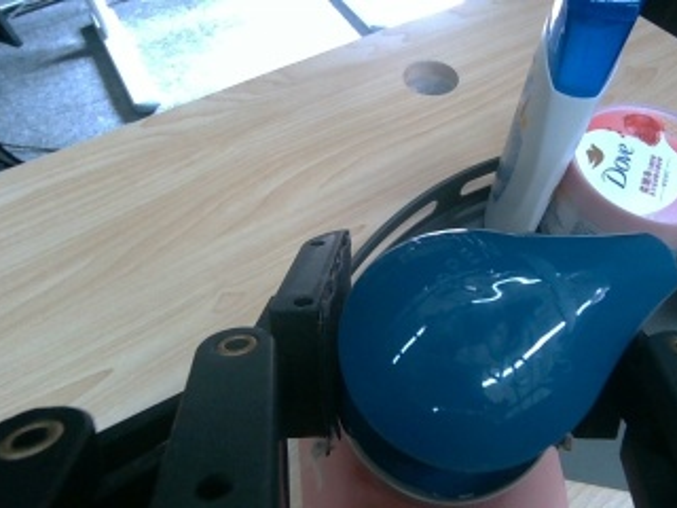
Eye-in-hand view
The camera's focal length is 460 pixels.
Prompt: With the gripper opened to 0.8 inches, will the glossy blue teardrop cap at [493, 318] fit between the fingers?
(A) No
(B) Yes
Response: A

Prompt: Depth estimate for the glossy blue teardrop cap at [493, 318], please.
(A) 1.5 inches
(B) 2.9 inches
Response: B

